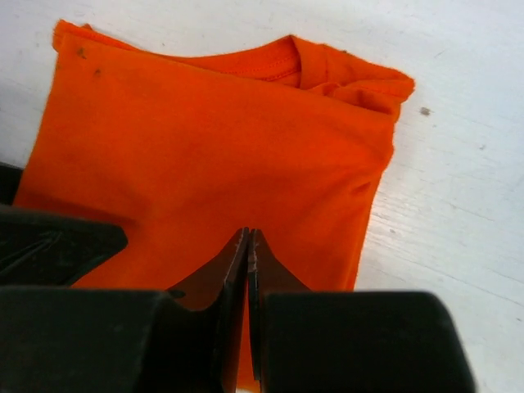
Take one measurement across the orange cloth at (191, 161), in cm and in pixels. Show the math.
Actual size: about 21.0 cm
Edges: (32, 151), (381, 173)
Size in pixels = sqrt((381 - 32)^2 + (173 - 151)^2) = 350 px
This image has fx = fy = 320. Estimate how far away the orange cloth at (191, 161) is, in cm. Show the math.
Distance = focal length * actual size / size in pixels = 320 * 21.0 / 350 = 19.2 cm
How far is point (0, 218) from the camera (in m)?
0.125
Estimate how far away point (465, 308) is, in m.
0.208
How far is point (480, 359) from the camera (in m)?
0.208
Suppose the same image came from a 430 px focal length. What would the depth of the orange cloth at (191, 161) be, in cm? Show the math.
Distance = focal length * actual size / size in pixels = 430 * 21.0 / 350 = 25.8 cm
